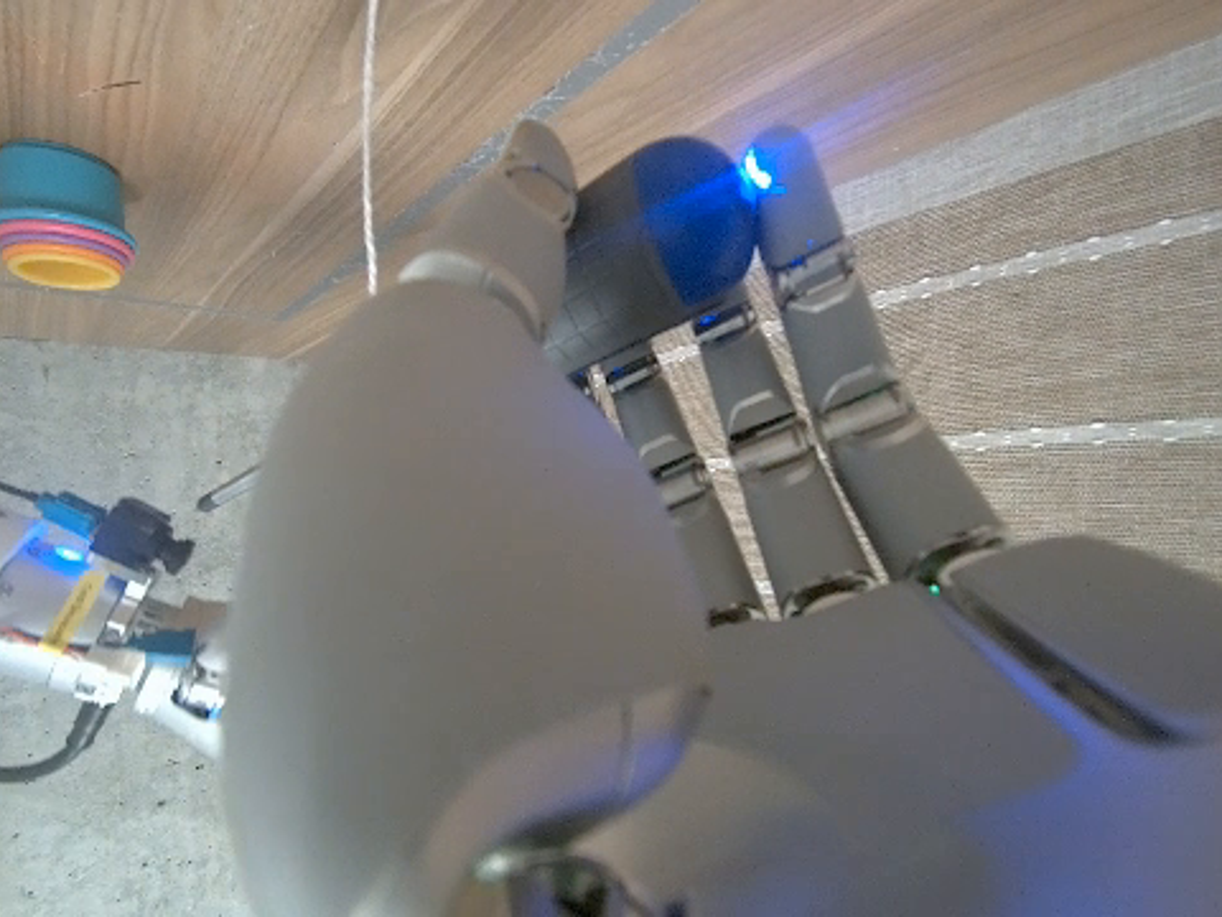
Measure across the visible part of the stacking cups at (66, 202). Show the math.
Physical size ≈ 8.3 cm
Edge pixels: (49, 287), (77, 150)
Size in pixels = √((77 - 49)² + (287 - 150)²) = 140 px
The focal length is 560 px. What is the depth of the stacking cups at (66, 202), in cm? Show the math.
Distance from the camera = focal length × physical size / size in pixels = 560 × 8.3 / 140 = 33.2 cm
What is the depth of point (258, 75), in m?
0.297
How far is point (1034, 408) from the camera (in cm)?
37.1
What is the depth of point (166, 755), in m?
0.801
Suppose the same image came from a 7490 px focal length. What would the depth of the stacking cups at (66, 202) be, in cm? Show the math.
Distance from the camera = focal length × physical size / size in pixels = 7490 × 8.3 / 140 = 444.1 cm
